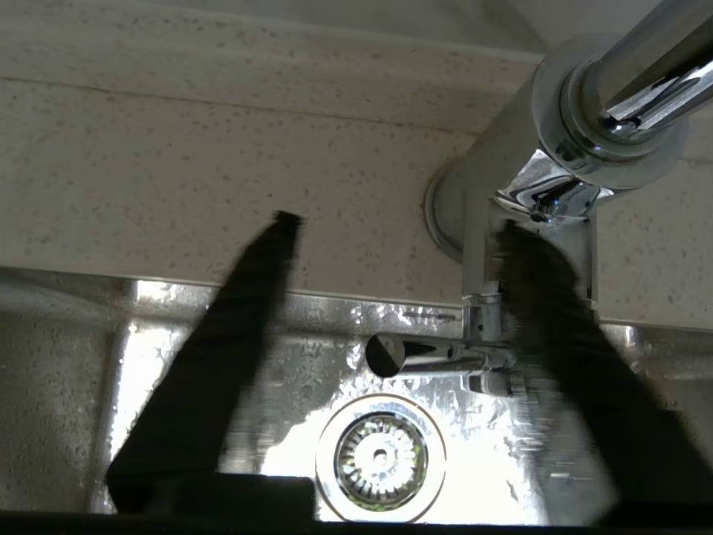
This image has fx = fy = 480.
1. Depth reading at the faucet at pixel [523, 201]? No need to be exact. Use a full sentence.
The depth of the faucet at pixel [523, 201] is 16 centimeters.
2. How far off is the surface at [488, 146] from whoever took this picture? No need to be exact. Use a full sentence.
The camera is separated from the surface at [488, 146] by 17 centimeters.
3. depth check: the surface at [100, 108] beyond the surface at [388, 411]?
No.
